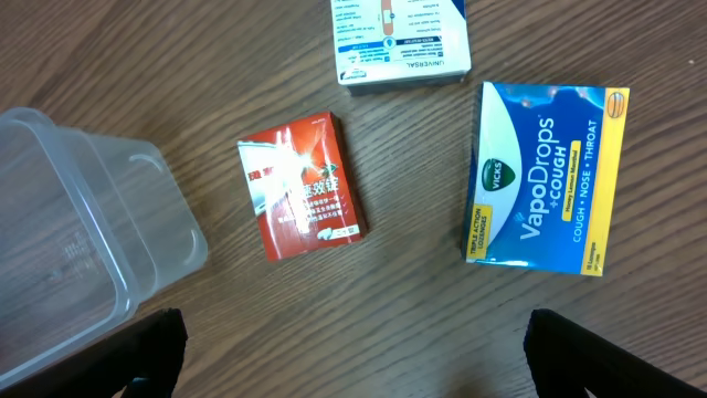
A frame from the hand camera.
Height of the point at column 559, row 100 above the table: 2.6 centimeters
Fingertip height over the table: 16.9 centimeters
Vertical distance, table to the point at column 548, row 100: 2.6 centimeters
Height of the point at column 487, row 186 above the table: 2.9 centimeters
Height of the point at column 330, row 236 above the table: 3.1 centimeters
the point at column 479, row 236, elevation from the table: 2.9 centimeters
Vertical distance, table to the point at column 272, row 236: 3.0 centimeters
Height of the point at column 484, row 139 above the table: 2.8 centimeters
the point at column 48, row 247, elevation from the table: 0.0 centimeters
